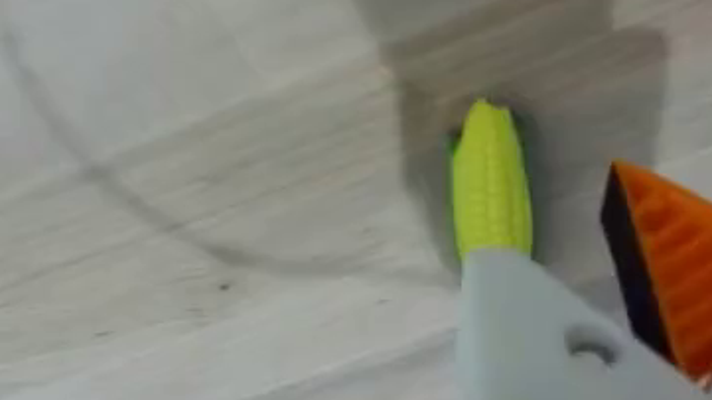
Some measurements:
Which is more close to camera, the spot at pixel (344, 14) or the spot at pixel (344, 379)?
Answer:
the spot at pixel (344, 14)
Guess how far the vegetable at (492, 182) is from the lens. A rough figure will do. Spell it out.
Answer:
twenty-nine centimetres
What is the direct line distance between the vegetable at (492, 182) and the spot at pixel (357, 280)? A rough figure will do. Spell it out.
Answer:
eight centimetres
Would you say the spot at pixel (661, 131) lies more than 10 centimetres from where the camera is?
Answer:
yes
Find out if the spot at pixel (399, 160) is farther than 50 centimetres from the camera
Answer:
no
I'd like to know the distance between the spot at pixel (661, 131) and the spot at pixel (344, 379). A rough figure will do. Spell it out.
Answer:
nineteen centimetres
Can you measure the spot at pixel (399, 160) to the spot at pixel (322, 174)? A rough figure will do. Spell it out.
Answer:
three centimetres
